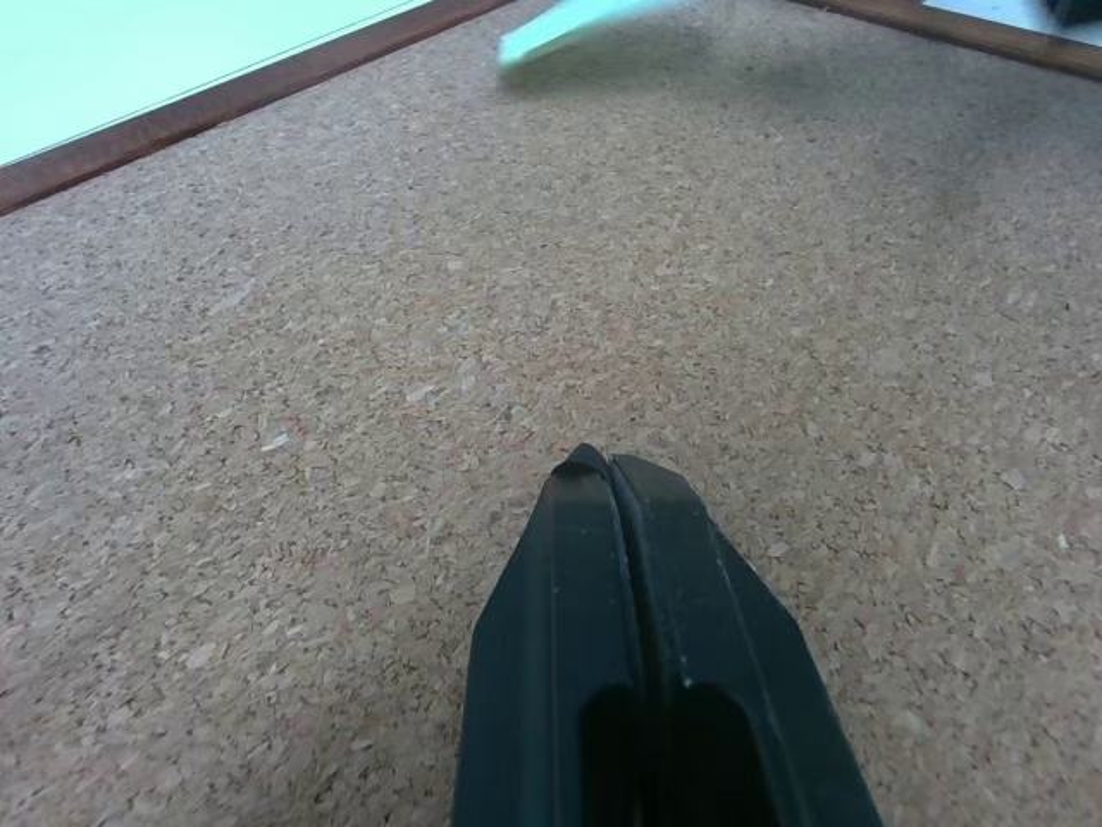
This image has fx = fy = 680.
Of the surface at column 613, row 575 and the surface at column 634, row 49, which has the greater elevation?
The surface at column 613, row 575
